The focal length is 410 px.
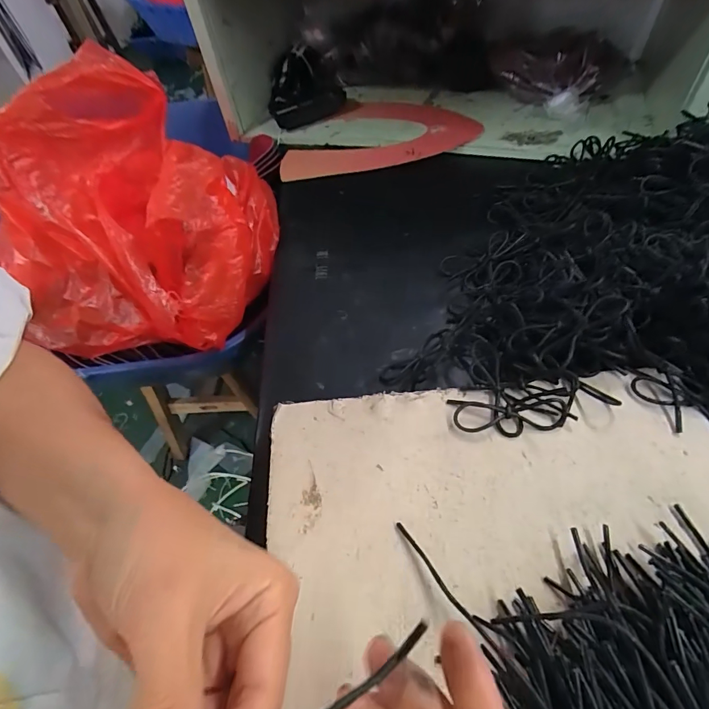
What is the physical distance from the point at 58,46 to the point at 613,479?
2883 millimetres

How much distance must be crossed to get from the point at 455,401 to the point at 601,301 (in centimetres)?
12.6

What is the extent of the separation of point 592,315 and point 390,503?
0.636 feet

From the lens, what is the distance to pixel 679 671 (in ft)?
0.576

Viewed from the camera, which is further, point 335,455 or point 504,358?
point 504,358

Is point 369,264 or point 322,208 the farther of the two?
point 322,208

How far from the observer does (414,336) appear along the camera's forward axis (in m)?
0.372

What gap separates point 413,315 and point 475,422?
133 millimetres

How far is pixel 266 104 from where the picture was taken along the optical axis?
626 millimetres

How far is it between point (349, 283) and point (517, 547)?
274 mm

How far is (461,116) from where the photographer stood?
1.994 ft

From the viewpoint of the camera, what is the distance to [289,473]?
275mm

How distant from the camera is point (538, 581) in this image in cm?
22.8

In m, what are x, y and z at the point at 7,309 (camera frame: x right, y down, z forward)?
(-0.219, -0.028, 0.262)

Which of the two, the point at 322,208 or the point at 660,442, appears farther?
the point at 322,208

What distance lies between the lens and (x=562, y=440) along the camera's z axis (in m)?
0.278

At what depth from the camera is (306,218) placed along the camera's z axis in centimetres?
49.9

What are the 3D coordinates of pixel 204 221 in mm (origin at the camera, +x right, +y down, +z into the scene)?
(-139, -124, 385)

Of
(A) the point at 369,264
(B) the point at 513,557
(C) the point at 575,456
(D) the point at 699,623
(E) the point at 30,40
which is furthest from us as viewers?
(E) the point at 30,40

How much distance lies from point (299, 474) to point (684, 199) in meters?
0.387

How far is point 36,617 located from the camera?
22.1cm

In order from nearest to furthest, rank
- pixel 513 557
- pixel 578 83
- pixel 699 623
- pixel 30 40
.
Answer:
1. pixel 699 623
2. pixel 513 557
3. pixel 578 83
4. pixel 30 40

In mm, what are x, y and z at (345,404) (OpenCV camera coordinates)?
(-6, 37, 304)
